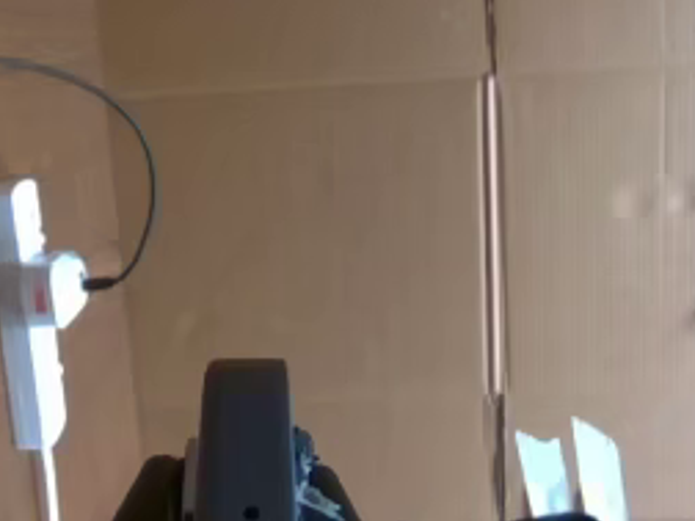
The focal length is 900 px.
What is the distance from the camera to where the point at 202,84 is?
3.301ft

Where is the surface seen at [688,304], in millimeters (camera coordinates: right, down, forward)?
(391, 48, 1092)

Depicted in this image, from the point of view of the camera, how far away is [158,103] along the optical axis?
3.310 ft

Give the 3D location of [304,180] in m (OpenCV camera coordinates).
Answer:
(-0.052, -0.094, 1.039)

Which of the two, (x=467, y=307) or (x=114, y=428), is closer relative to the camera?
(x=114, y=428)

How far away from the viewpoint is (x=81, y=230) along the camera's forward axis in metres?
0.877

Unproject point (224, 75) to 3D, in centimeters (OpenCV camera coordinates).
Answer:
(-14.2, -21.2, 100.5)

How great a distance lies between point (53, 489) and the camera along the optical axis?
28.48 inches

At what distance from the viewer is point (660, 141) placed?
1041mm

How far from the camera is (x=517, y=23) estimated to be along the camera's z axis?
100.2 cm

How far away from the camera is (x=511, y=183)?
1048 mm

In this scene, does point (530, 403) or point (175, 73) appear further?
point (530, 403)

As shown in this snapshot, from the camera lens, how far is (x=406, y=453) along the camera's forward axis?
1130 mm

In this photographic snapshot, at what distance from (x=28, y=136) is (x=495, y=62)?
1.737ft

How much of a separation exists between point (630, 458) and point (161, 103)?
0.704 meters

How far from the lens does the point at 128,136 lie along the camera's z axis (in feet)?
3.328

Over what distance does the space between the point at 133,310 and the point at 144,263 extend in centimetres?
6.2

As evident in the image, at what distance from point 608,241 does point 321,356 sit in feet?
1.179

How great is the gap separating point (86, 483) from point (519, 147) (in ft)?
1.935

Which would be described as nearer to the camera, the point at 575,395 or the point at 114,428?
the point at 114,428

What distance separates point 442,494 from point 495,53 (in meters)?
0.538
